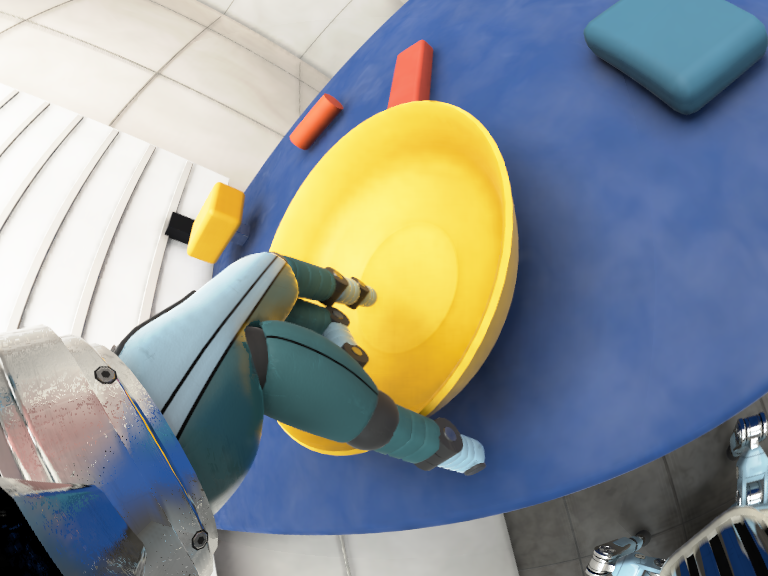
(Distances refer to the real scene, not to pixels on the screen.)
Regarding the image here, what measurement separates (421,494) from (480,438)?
0.05 metres

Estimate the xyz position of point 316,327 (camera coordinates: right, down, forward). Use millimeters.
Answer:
(-29, 17, 144)

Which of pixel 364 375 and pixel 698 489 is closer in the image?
pixel 364 375

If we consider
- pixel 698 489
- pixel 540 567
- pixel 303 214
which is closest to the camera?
pixel 303 214

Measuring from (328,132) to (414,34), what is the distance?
0.509 feet

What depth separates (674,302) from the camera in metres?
0.10

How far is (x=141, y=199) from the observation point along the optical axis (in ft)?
1.73

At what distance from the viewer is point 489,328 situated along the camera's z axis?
10.4 cm

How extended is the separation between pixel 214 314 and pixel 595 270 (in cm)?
14.3

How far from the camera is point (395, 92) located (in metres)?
0.26

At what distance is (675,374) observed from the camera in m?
0.09

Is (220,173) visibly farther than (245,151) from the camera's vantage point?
No

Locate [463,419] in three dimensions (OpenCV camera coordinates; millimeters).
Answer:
(39, 64, 156)

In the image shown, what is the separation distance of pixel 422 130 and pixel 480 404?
0.15 metres

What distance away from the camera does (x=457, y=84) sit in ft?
0.76

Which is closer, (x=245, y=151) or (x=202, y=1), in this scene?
(x=245, y=151)

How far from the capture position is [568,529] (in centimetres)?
69.2

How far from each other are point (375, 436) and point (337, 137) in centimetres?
34.1

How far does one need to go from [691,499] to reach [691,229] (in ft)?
3.01

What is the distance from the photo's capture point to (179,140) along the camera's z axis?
29.32 inches

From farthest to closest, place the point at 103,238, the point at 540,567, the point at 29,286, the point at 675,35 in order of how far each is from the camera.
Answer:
the point at 540,567
the point at 103,238
the point at 29,286
the point at 675,35

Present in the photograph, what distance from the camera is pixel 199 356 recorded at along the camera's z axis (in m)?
0.06

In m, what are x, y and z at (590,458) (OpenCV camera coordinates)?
(0.082, 0.068, 0.108)
